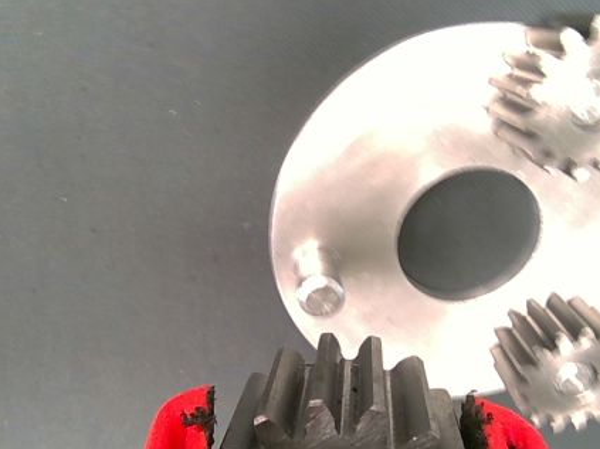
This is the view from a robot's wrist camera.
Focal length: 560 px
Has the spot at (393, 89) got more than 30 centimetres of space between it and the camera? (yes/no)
no

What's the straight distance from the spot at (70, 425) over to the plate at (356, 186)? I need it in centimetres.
approx. 16.0 centimetres

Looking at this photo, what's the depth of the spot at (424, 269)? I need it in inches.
approx. 8.1 inches

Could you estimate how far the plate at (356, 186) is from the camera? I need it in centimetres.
approx. 19.0 centimetres

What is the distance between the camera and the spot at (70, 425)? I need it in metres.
approx. 0.229 metres

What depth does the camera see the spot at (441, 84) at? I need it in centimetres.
approx. 17.7 centimetres

